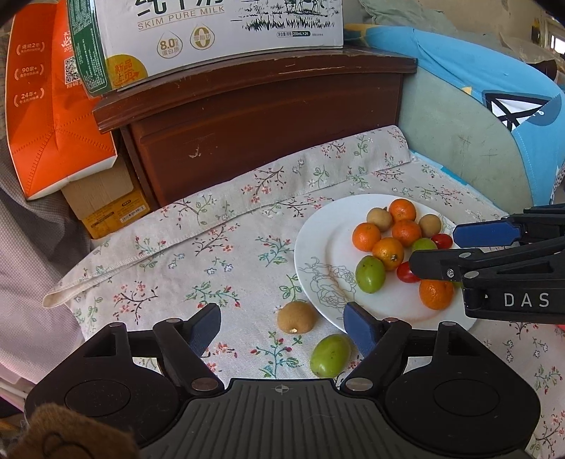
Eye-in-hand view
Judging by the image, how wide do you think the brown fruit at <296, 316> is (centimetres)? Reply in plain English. From the image, the width of the brown fruit at <296, 316> is estimated at 3.3 centimetres.
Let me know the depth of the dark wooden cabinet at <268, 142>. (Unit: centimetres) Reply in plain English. Looking through the camera, the dark wooden cabinet at <268, 142> is about 33.0 centimetres away.
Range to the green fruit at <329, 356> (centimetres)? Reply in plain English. In camera coordinates, the green fruit at <329, 356> has a depth of 17.4 centimetres.
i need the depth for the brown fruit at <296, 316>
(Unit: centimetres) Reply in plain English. In camera coordinates, the brown fruit at <296, 316> has a depth of 20.1 centimetres.
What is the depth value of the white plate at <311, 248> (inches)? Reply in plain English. The depth of the white plate at <311, 248> is 10.3 inches.
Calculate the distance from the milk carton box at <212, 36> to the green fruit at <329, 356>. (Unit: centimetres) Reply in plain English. The estimated distance from the green fruit at <329, 356> to the milk carton box at <212, 36> is 36.2 centimetres.
